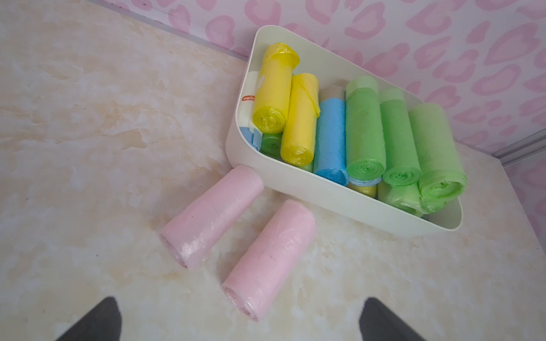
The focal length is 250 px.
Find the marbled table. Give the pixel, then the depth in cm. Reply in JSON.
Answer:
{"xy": [8, 142], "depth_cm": 23.5}

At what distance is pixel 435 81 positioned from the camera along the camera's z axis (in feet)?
1.836

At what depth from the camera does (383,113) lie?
386mm

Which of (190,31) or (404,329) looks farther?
(190,31)

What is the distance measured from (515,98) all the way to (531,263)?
0.317 meters

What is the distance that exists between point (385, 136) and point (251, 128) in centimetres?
18.4

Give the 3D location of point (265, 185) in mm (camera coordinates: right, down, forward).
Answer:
(-13, 19, 337)

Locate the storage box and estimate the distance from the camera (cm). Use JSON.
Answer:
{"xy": [334, 195], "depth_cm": 33.5}

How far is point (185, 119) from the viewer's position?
0.349 meters

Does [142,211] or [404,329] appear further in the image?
[142,211]

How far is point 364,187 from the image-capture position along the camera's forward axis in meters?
0.379

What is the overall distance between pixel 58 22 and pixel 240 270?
418 mm

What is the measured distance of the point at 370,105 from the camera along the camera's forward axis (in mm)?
350

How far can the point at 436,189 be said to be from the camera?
0.359 meters

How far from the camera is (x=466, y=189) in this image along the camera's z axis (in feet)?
1.928

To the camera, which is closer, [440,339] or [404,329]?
[404,329]

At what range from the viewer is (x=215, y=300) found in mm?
267

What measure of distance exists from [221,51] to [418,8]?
33.9 cm

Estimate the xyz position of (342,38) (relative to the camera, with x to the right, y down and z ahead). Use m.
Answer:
(0.123, -0.227, 0.477)
